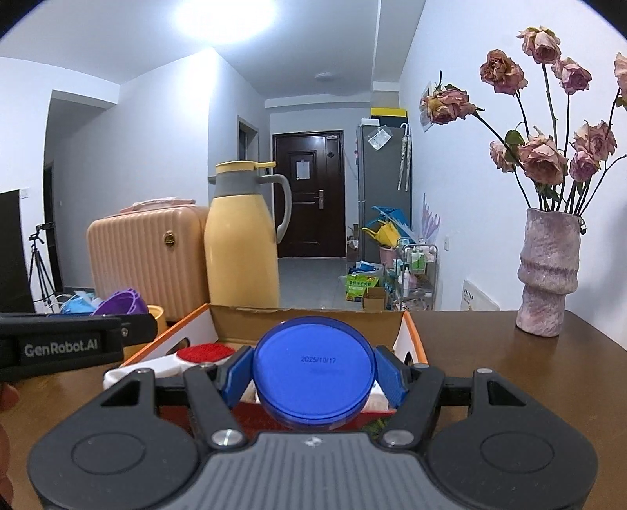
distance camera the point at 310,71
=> 3.09 meters.
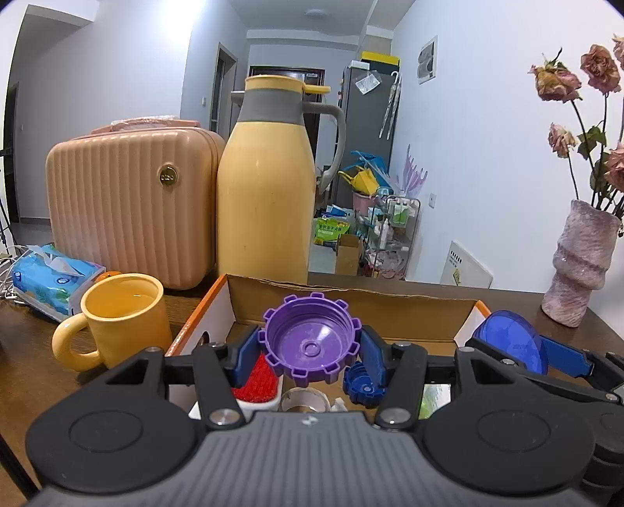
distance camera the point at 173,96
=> 2.10 meters.
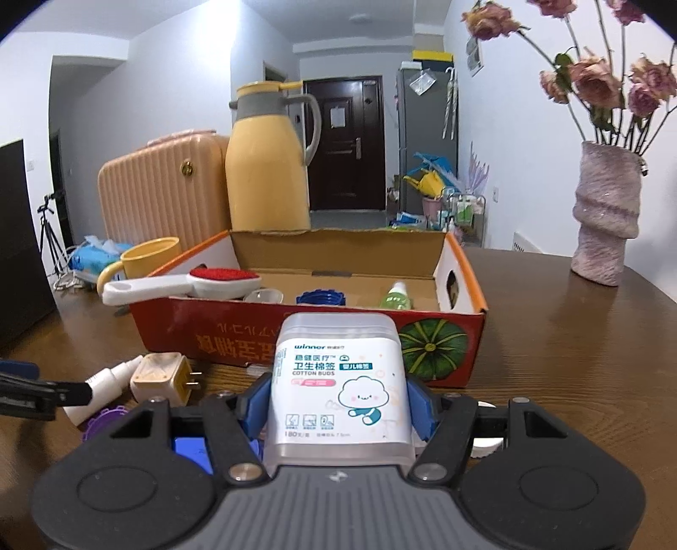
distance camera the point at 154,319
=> 0.27 meters.
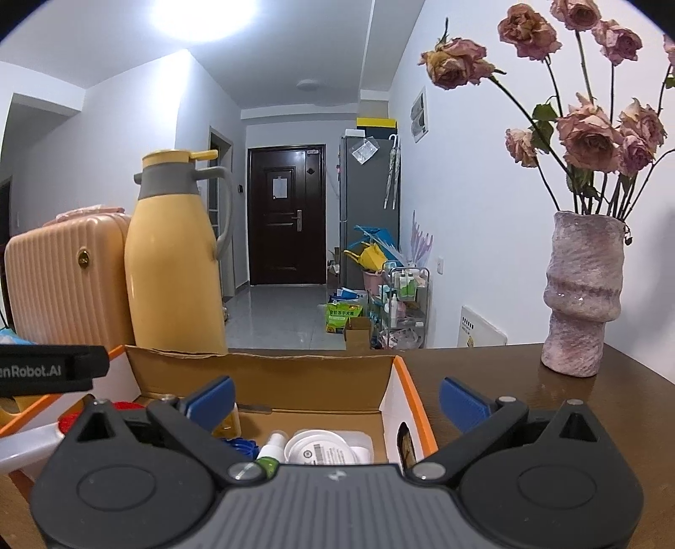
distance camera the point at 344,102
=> 3.80 meters.
